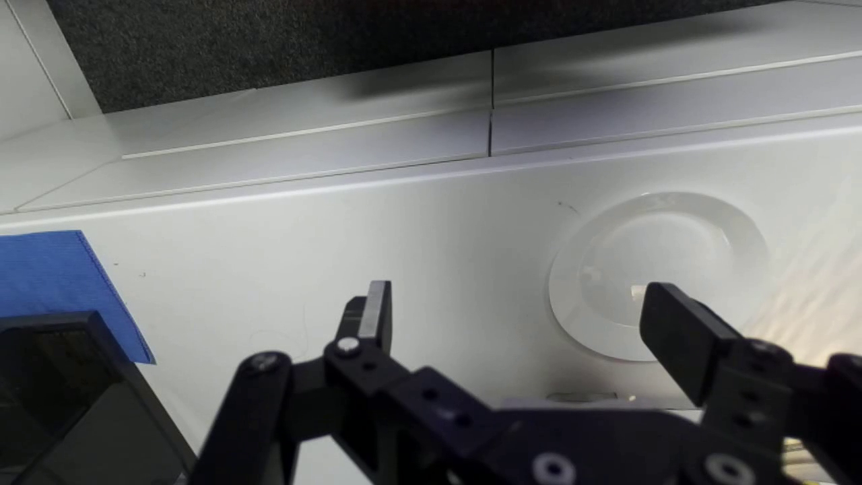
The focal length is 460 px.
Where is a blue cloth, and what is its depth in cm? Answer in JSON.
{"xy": [55, 281], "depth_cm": 55.9}
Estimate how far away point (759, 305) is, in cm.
43.2
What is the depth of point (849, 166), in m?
0.366
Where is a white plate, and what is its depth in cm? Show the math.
Location: (677, 238)
Edges: (564, 328), (739, 210)
Size in the image = √((739 - 564)² + (328 - 210)²) = 211 px
Real size ≈ 18.6 cm
Distance = focal length × real size / size in the image = 460 × 18.6 / 211 = 40.5 cm
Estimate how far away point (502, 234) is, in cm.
44.1
